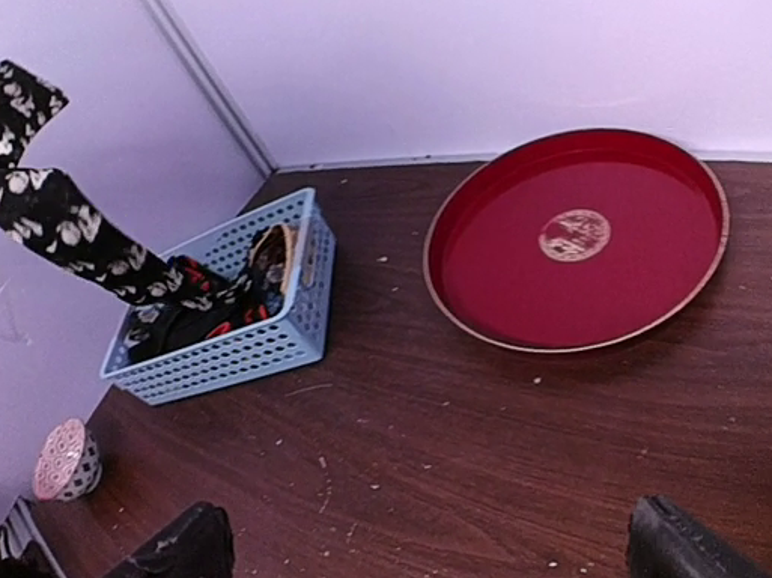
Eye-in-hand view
The forward distance from the fingertips along the approach axis to the blue basket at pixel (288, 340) is 350 millimeters.
The left-right offset of the blue basket with respect to the end effector is 131 millimeters left.
